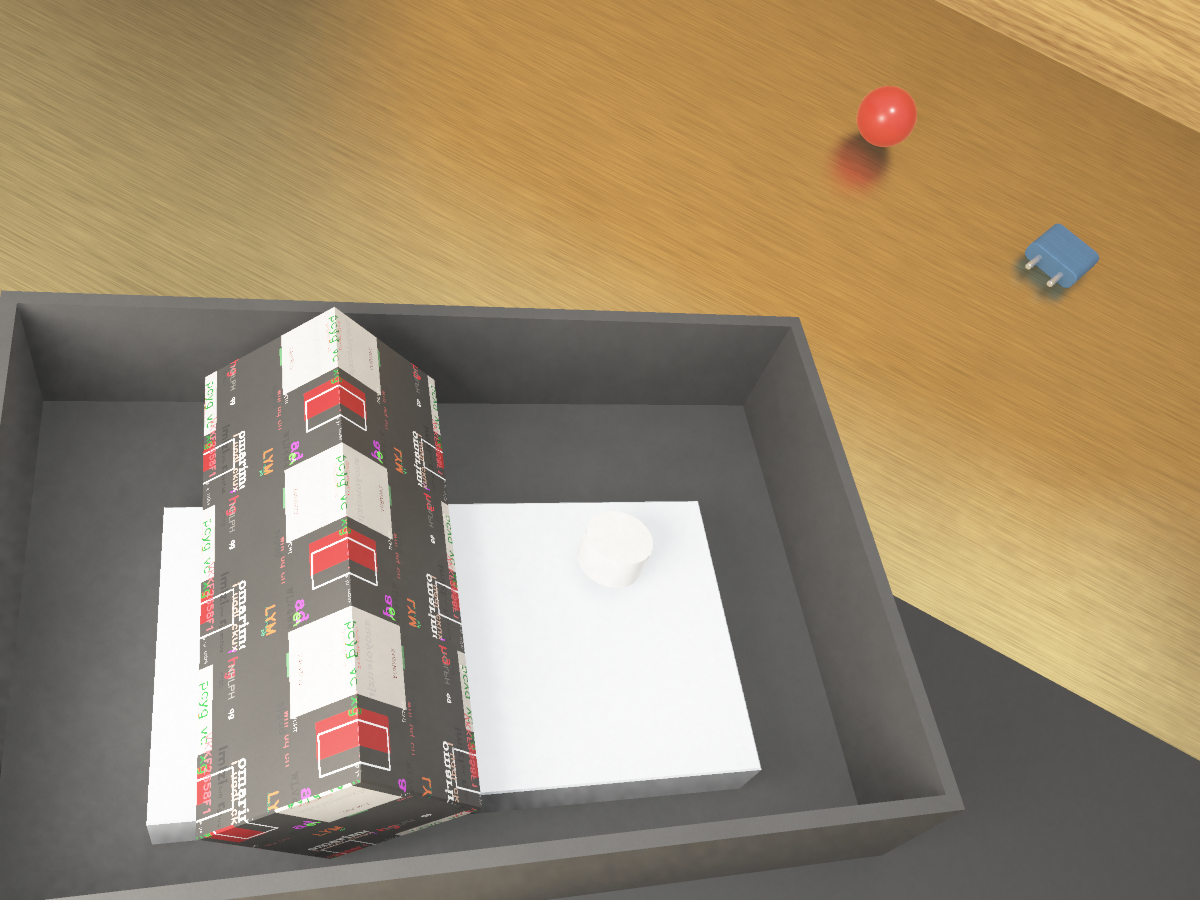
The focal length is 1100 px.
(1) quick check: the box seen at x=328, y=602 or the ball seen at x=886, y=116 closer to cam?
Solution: box
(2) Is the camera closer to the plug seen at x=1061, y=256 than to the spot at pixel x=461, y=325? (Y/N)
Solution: N
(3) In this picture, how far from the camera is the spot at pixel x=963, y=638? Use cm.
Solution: 59.1
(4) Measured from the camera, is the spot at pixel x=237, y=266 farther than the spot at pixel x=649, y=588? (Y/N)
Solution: Y
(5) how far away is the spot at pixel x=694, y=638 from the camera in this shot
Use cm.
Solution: 51.3
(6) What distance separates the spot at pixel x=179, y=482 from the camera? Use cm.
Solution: 52.3
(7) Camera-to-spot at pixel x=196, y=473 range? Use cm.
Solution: 52.8
